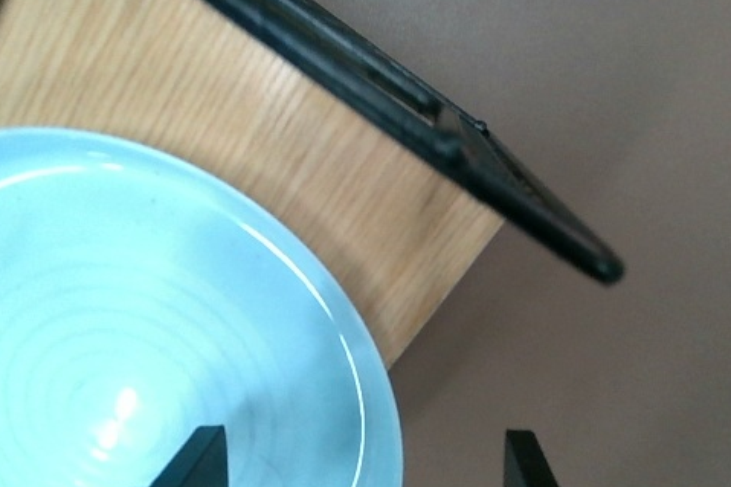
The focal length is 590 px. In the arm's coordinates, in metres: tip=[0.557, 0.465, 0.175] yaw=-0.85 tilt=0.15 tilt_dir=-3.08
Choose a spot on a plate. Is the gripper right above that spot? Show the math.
Plate: pixel (115, 304)
Where the gripper would land: (374, 434)
Offset right in the image ≈ -0.078 m
Offset up in the image ≈ 0.037 m
Image right, in the arm's axes = (cos(yaw), sin(yaw)) = (cos(-0.85), sin(-0.85)) = (0.660, -0.751)
Image up, in the arm's axes = (-sin(yaw), cos(yaw)) = (0.751, 0.660)
Move = offset right * image right + offset up * image up = -0.078 * (0.660, -0.751) + 0.037 * (0.751, 0.660) = (-0.024, 0.083) m
Goal = tip + move = (0.557, 0.465) + (-0.024, 0.083) = (0.533, 0.548) m
Length of the move = sqrt((-0.024)^2 + 0.083^2) = 0.086 m
Lined up (within 0.02 m)? 0.086 >= 0.02, so no
